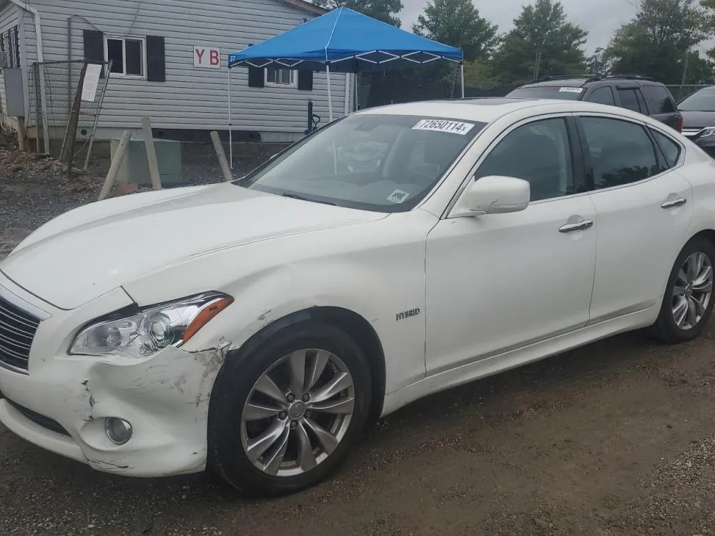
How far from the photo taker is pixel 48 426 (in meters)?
2.90

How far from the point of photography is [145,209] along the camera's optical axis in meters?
3.86

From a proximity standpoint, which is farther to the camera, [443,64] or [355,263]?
[443,64]

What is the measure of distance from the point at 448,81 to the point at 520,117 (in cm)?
2311

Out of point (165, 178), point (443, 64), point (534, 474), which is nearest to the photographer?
point (534, 474)

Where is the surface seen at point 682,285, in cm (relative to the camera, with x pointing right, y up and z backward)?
(209, -12, -482)

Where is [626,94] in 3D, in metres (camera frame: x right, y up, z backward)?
(4.19, 2.71, -11.71)

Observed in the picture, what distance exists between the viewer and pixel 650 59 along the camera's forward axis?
37057mm

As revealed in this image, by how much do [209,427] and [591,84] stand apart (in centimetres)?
996

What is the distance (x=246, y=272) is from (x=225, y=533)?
995 mm

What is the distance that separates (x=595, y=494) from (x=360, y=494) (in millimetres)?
987

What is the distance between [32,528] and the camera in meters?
2.85

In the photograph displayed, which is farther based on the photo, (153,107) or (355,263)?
(153,107)

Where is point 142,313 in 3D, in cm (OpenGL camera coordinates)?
(-78, -17, -275)

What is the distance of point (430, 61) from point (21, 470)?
11.2 metres

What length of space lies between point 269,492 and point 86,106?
1614cm

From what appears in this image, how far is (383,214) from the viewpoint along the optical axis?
346 cm

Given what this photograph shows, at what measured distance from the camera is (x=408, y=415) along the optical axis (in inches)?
155

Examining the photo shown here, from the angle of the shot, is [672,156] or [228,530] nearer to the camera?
[228,530]

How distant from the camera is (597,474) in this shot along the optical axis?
10.9 ft

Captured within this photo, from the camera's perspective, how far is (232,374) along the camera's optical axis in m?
2.81

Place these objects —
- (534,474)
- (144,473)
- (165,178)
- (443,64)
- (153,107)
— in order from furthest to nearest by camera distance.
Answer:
(443,64) → (153,107) → (165,178) → (534,474) → (144,473)

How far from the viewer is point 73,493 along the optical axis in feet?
10.2
